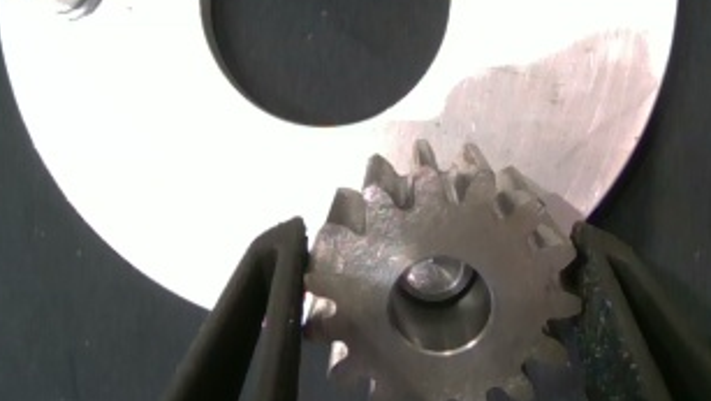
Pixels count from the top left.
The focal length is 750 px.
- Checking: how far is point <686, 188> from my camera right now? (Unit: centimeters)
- About 15.7 centimeters from the camera.
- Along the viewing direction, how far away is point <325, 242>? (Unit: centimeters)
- Approximately 11.0 centimeters.
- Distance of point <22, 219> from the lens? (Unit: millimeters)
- Roughly 171 millimeters from the viewpoint.
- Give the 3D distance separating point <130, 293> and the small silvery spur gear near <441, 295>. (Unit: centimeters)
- It comes to 8.1 centimeters.
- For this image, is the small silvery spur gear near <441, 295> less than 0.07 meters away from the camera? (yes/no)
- No.
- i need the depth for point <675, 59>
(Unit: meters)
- It's roughly 0.155 meters from the lens.
